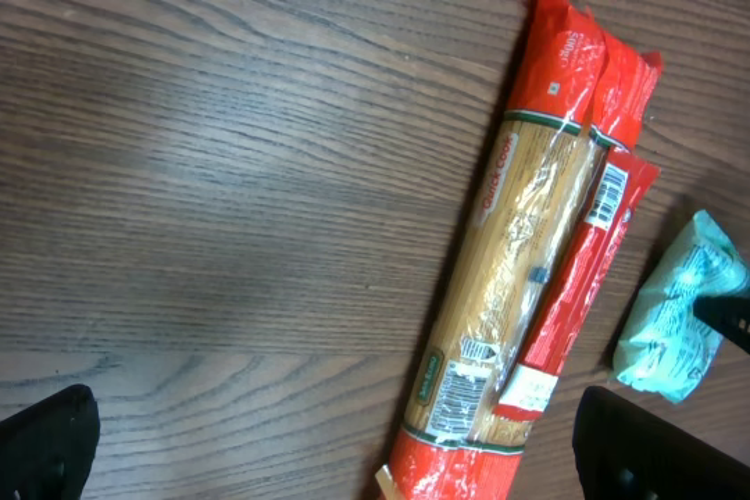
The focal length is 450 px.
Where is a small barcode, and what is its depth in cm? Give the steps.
Position in the image: (610, 193)
Opposite edges: (597, 225), (618, 169)
Apparent span = sqrt((618 - 597)^2 + (225 - 169)^2) = 60 px
Actual span: about 3.1 cm
Depth = focal length * actual span / apparent span = 450 * 3.1 / 60 = 23.2 cm
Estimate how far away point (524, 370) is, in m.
0.247
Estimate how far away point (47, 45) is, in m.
0.169
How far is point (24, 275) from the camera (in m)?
0.183
